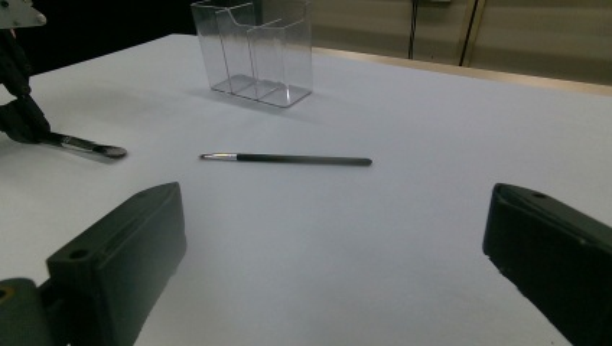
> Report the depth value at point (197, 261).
Around 0.192 meters
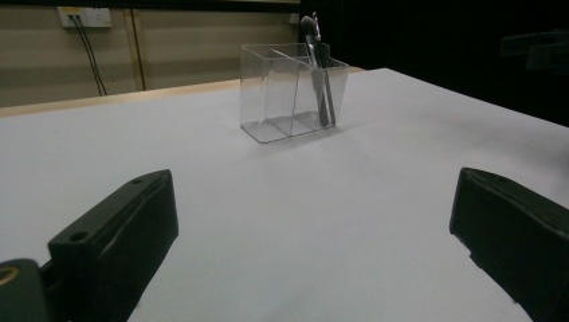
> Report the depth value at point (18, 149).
Around 0.292 meters
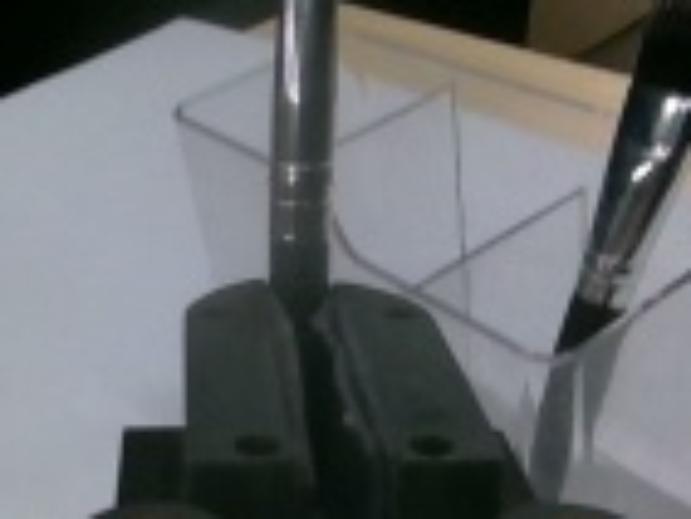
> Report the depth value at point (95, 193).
Around 0.454 meters
